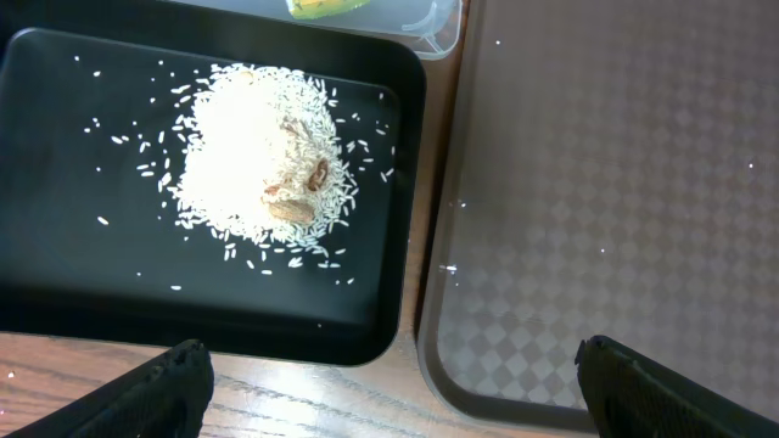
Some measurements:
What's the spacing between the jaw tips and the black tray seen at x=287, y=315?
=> The black tray seen at x=287, y=315 is 16.3 cm away.
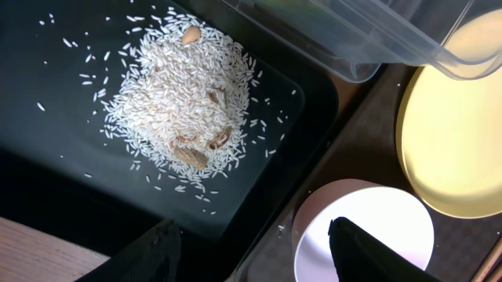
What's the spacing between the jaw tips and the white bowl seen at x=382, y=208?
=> The white bowl seen at x=382, y=208 is 17.9 cm away.
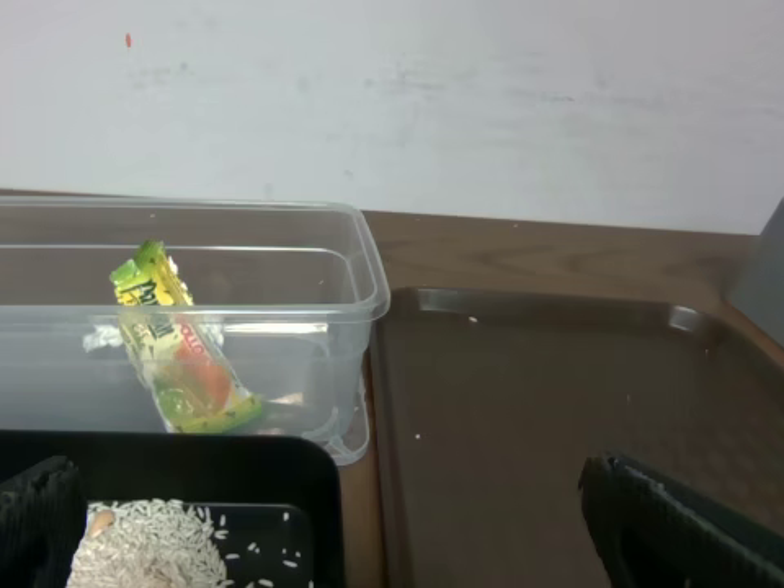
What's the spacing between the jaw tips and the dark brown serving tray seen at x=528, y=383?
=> The dark brown serving tray seen at x=528, y=383 is 30.7 cm away.
